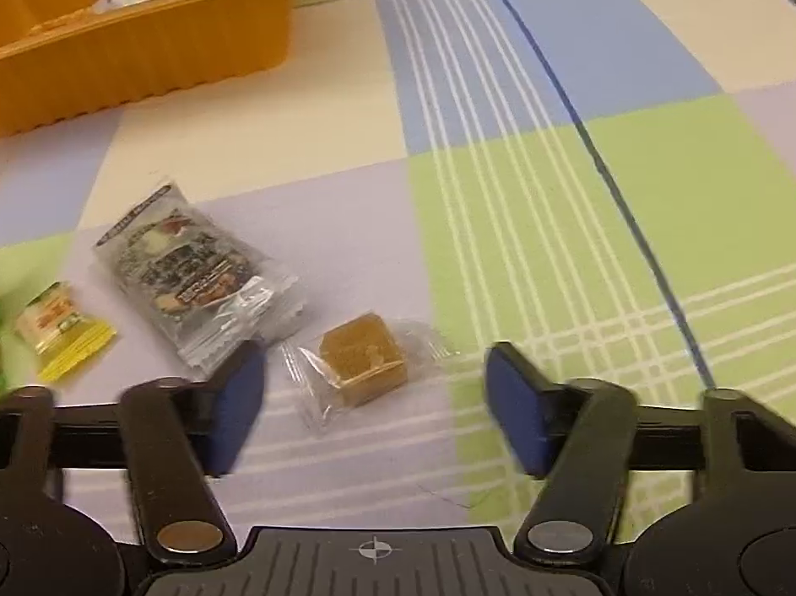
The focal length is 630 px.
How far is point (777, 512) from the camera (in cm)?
5.4
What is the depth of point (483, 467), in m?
0.154
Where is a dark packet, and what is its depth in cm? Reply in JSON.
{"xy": [195, 279], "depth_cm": 19.3}
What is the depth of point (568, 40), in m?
0.303
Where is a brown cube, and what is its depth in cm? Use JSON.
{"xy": [364, 359], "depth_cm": 17.3}
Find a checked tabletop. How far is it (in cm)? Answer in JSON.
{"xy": [545, 144], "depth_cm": 24.6}
